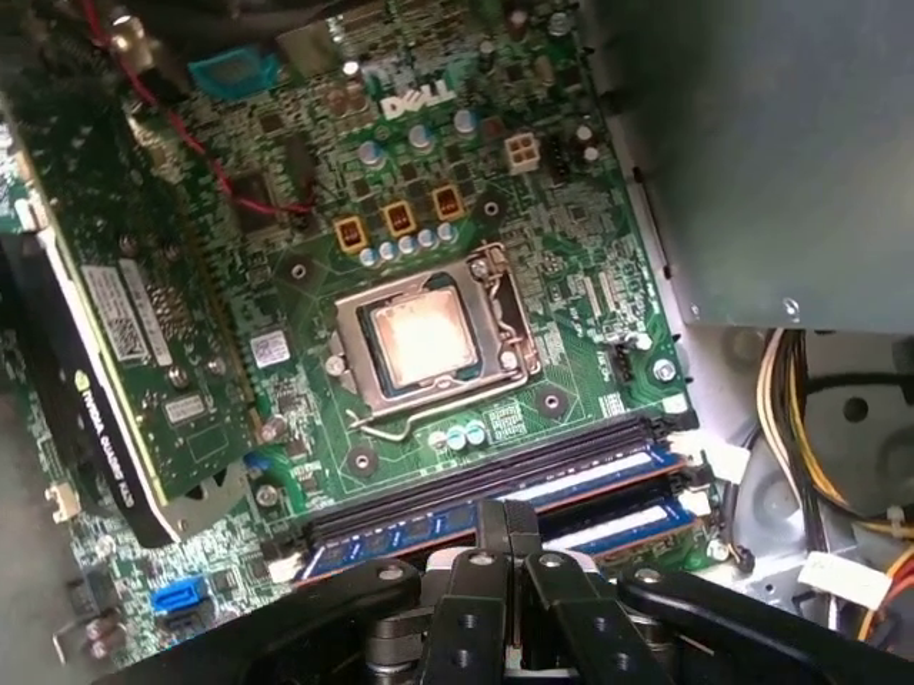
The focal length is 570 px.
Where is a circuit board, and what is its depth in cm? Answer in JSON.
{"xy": [433, 163], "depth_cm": 20.8}
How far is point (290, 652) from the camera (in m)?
0.09
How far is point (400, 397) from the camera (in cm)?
20.8
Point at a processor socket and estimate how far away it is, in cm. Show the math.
Location: (439, 336)
Opposite edges: (335, 377), (521, 309)
Apparent size = √((521 − 335)² + (377 − 309)²) = 198 px
Physical size ≈ 7.4 cm
Distance = focal length × physical size / apparent size = 570 × 7.4 / 198 = 21.3 cm
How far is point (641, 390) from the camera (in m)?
0.21
